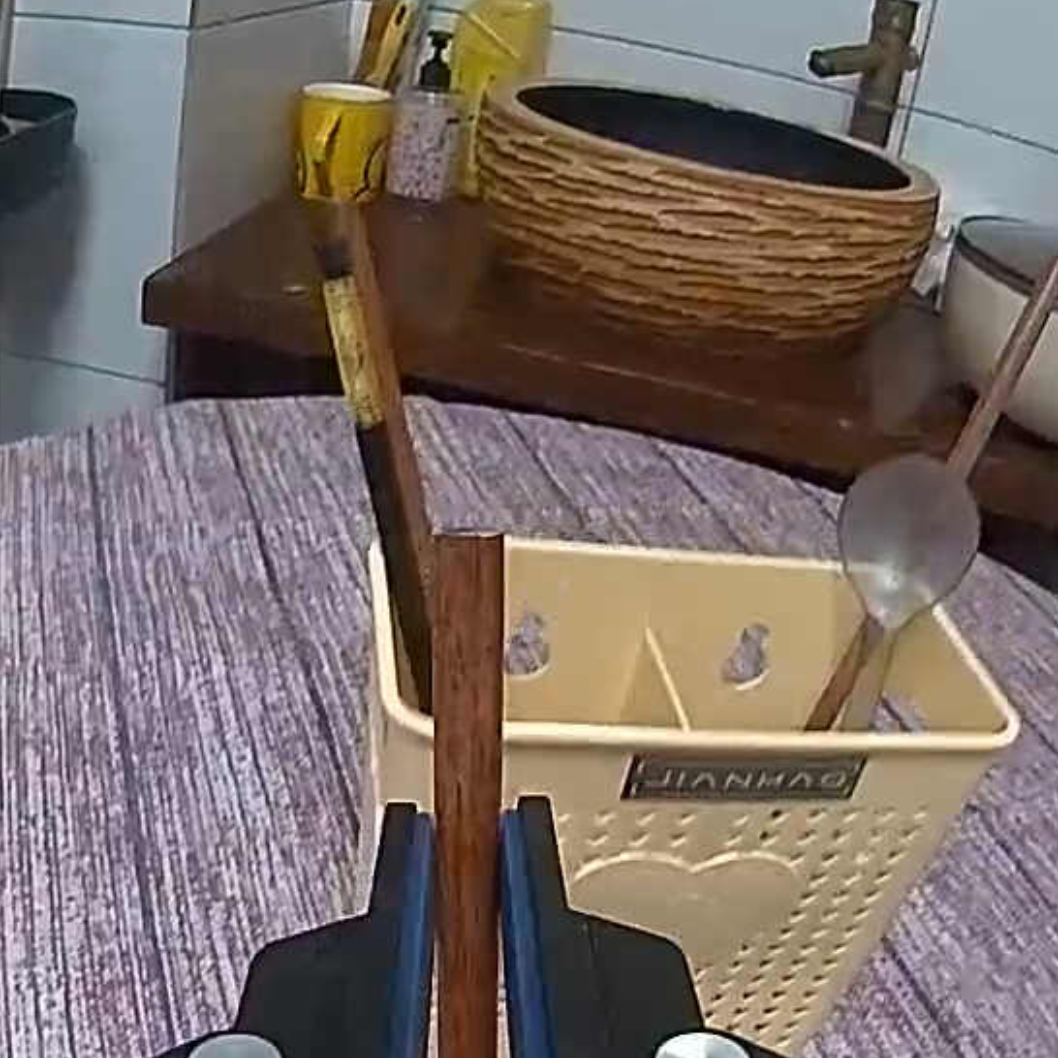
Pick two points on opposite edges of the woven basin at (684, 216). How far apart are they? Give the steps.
Actual size ≈ 34.3 cm
Edge pixels: (478, 168), (914, 270)
Size in pixels = √((914 − 478)² + (270 − 168)²) = 448 px
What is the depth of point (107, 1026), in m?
0.315
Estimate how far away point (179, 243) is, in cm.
92.1
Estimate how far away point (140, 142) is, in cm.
87.5
